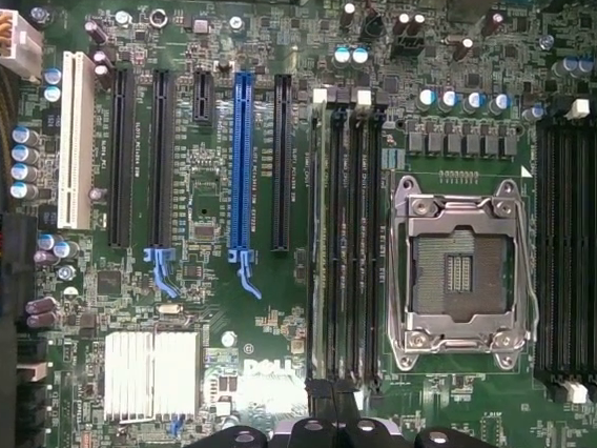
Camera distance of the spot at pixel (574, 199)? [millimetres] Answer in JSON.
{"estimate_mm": 224}

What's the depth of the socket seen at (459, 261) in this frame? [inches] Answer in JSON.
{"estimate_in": 8.7}

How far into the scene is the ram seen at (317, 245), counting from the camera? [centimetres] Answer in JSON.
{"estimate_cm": 21.9}

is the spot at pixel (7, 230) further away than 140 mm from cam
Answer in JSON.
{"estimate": true}

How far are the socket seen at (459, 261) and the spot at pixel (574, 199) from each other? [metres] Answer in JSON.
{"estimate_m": 0.075}

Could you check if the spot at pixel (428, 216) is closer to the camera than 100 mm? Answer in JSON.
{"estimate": false}

